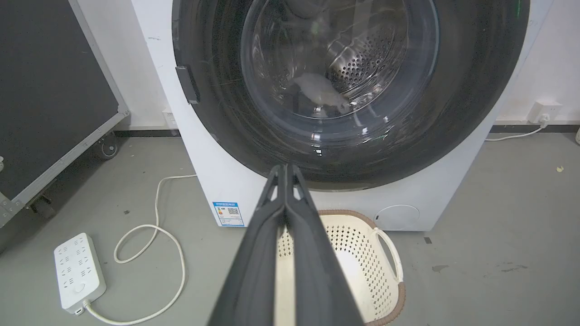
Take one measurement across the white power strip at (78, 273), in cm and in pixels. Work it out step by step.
True size ~ 11.5 cm
Edges: (57, 280), (100, 267)
Apparent size = sqrt((100 - 57)**2 + (280 - 267)**2) = 45 px
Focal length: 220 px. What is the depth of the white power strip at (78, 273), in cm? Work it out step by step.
Depth = focal length * true size / apparent size = 220 * 11.5 / 45 = 56.2 cm
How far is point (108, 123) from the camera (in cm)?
97.2
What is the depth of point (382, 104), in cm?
40.3
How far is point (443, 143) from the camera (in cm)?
36.3
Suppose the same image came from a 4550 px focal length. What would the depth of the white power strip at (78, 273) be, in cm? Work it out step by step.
Depth = focal length * true size / apparent size = 4550 * 11.5 / 45 = 1162.8 cm
